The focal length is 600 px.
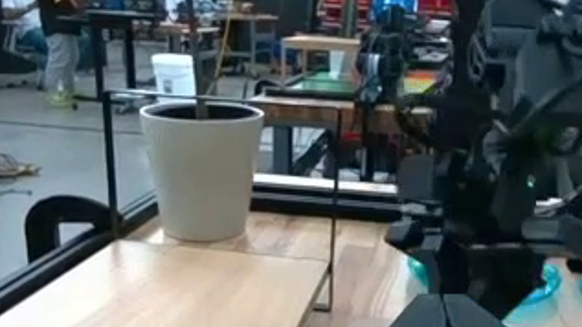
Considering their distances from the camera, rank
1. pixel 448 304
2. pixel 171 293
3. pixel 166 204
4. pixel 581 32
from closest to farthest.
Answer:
pixel 448 304 < pixel 581 32 < pixel 171 293 < pixel 166 204

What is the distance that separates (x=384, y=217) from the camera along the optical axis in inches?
29.76

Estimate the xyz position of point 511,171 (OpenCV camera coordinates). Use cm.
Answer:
(15.3, 0.5, 39.7)

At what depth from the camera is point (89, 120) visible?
5566 mm

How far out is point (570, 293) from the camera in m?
0.547

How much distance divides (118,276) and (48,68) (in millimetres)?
5635

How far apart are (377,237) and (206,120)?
23.6 cm

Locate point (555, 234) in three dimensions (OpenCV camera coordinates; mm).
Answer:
(166, 44, 350)

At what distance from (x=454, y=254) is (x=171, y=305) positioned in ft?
0.699

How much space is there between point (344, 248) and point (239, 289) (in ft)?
0.709

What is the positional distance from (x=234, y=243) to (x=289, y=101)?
1.205 metres

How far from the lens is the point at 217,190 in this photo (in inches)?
26.27

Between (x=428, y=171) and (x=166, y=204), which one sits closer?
(x=428, y=171)

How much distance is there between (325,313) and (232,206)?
8.26 inches

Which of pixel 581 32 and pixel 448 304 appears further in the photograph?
pixel 581 32

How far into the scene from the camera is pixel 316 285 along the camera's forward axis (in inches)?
18.76

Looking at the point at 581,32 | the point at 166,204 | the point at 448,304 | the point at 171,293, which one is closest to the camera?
the point at 448,304

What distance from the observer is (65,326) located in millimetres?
429

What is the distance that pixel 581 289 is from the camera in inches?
21.89

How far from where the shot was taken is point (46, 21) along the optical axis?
5.391 metres

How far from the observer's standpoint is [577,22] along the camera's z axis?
0.382 meters

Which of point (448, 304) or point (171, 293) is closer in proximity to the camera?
point (448, 304)

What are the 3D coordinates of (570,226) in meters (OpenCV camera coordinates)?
(0.177, 0.039, 0.353)
